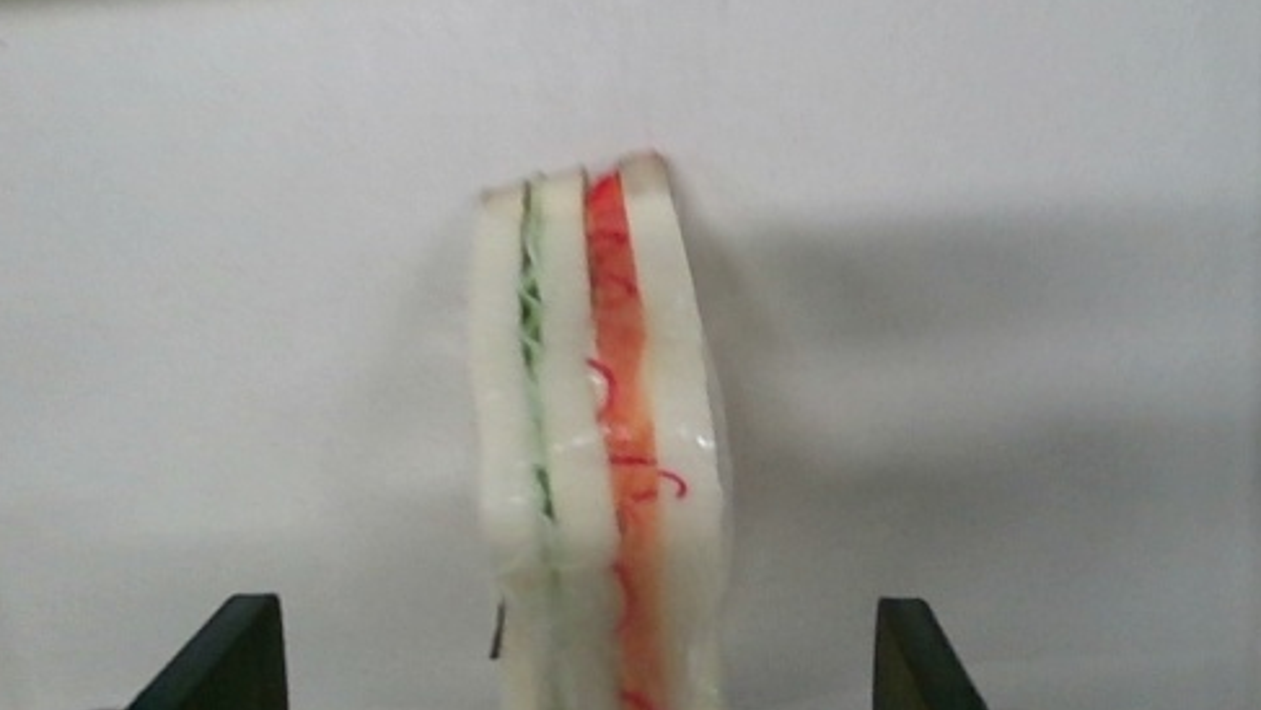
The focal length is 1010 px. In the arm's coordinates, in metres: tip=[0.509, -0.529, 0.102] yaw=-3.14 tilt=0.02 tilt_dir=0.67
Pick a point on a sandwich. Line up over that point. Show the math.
Sandwich: at (596, 509)
Going straight down, the gripper lands at: (598, 547)
Offset right in the picture ≈ -0.001 m
Offset up in the picture ≈ 0.005 m
Picture right, in the arm's axes = (cos(yaw), sin(yaw)) = (cos(-3.14), sin(-3.14)) = (-1.000, -0.002)
Picture up, in the arm's axes = (-sin(yaw), cos(yaw)) = (0.002, -1.000)
Move = offset right * picture right + offset up * picture up = -0.001 * (-1.000, -0.002) + 0.005 * (0.002, -1.000) = (0.001, -0.005) m
New position = tip + move = (0.509, -0.529) + (0.001, -0.005) = (0.510, -0.534) m
Length of the move = sqrt(0.001^2 + (-0.005)^2) = 0.005 m
Lined up before moving (within 0.02 m)? 0.005 < 0.02, so yes
